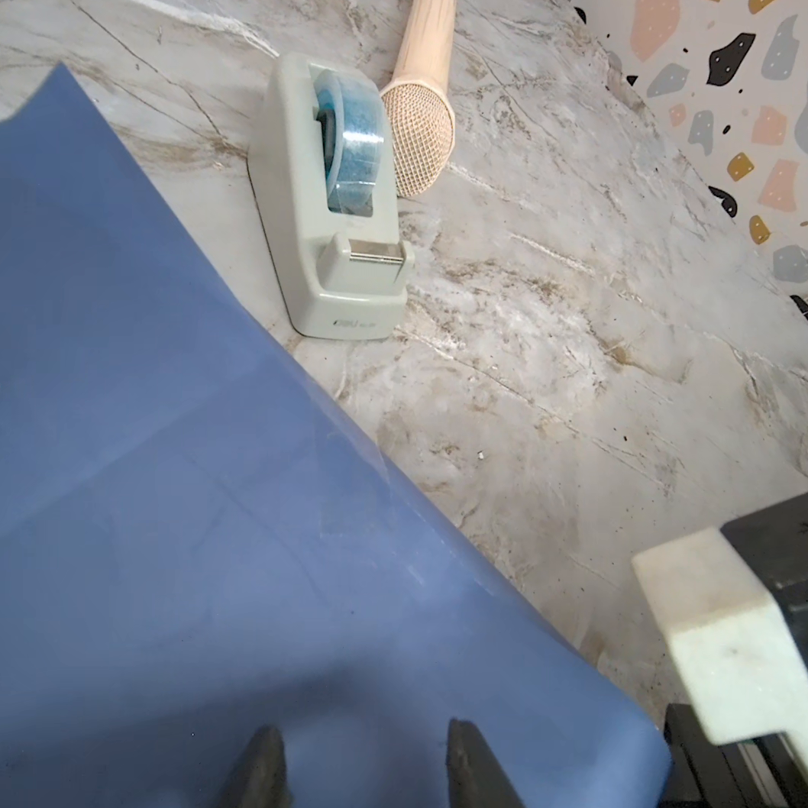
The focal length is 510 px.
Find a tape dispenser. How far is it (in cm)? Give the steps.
Location: (319, 162)
Opposite edges: (258, 209), (395, 185)
Size in pixels = sqrt((395 - 258)^2 + (209 - 185)^2) = 139 px
Real size: about 6.5 cm
Depth = focal length * real size / size in pixels = 510 * 6.5 / 139 = 23.8 cm
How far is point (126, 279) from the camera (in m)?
0.13
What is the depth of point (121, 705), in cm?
9.7
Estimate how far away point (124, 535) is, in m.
0.10
